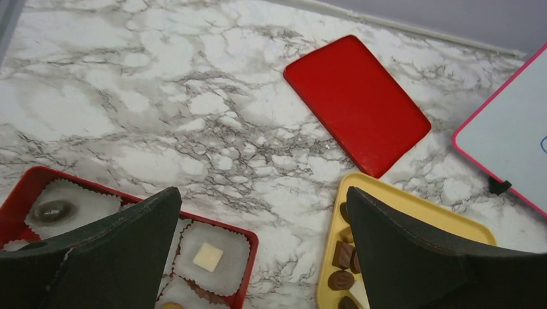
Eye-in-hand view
Q: In camera depth, does carrying the red box at (40, 175) to the tray at (409, 204) take it farther from the lens or closer to the lens?
A: farther
Q: The tray at (409, 204) stays where it is. Does the red box at (40, 175) need to be moved left or right to reach it?
A: right
Q: Is the cream square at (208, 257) within the 16 cm mark from the gripper's fingertips when measured in a straight line? (yes/no)
A: No.
Q: Moving the cream square toward the red box at (40, 175): up or down, as seen in the picture?
A: up
